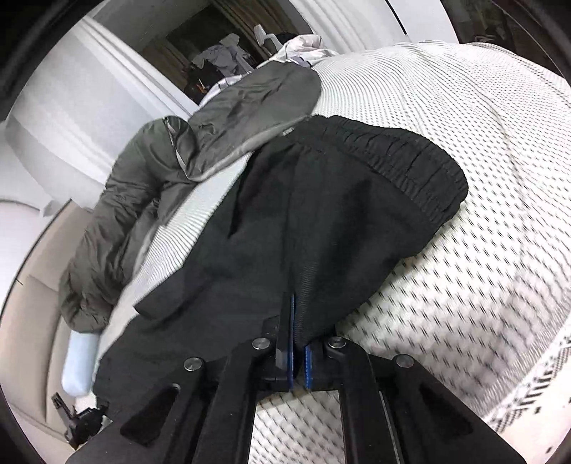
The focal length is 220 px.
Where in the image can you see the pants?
(303, 228)

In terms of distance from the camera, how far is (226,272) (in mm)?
219

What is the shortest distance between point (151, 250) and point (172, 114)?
1269mm

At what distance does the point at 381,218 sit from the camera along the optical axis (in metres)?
0.12

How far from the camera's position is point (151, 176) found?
659 millimetres

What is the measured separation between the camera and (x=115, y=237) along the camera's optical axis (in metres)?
0.62

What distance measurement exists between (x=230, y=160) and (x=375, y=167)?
473mm

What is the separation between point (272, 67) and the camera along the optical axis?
2.284ft

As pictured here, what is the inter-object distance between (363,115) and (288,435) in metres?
0.38

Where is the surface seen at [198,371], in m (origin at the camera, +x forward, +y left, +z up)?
(0.063, 0.033, -0.044)

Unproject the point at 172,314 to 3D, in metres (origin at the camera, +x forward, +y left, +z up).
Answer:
(0.246, 0.158, -0.089)

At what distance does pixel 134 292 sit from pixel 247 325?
59.4 cm

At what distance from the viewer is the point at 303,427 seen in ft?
0.37

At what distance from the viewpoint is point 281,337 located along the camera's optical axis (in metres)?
0.09

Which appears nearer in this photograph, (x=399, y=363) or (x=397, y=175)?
(x=399, y=363)

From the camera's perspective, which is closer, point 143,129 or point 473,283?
point 473,283

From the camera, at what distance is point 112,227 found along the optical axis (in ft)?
2.01

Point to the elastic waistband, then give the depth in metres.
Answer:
[403, 157], 0.125 metres

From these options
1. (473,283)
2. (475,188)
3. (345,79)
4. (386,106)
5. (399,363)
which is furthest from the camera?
(345,79)
